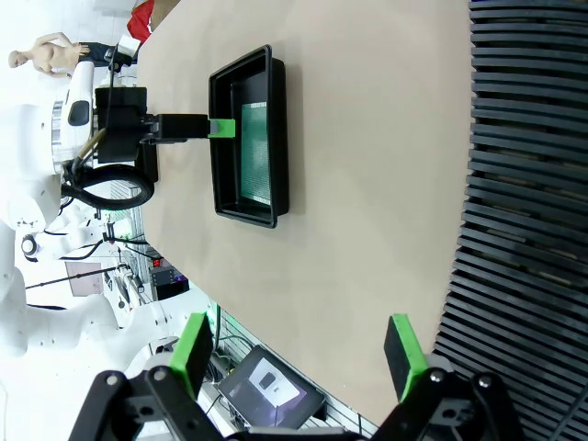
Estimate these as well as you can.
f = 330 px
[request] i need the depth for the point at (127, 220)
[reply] 71.3 inches.
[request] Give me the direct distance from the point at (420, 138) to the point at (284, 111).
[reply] 6.3 inches.
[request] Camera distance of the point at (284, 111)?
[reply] 13.1 inches.
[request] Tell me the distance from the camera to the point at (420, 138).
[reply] 8.9 inches.
